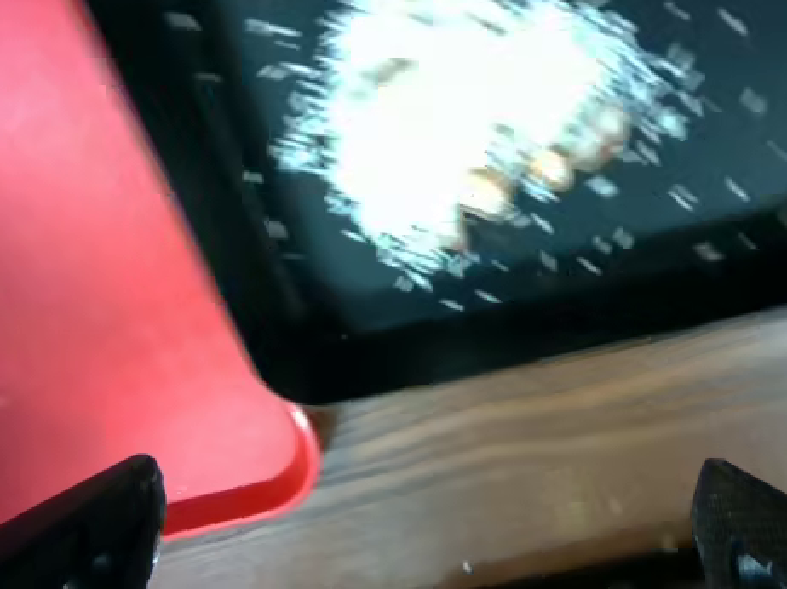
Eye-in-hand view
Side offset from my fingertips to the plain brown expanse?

Right: 4.7 cm

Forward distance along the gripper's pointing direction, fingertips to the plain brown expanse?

15.0 cm

